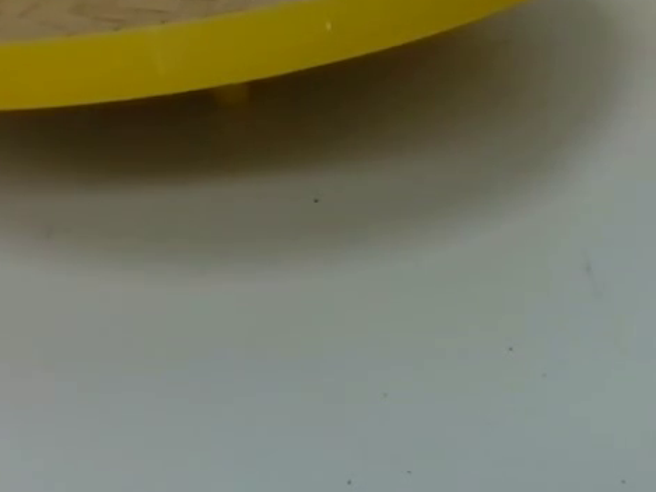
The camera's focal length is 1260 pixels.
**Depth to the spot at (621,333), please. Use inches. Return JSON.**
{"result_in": 13.5}

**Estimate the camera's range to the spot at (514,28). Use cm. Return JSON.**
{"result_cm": 49.0}

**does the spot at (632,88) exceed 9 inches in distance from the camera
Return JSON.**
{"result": true}

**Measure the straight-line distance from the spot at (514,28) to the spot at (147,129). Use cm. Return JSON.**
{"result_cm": 14.7}

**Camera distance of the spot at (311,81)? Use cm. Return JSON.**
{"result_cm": 46.7}

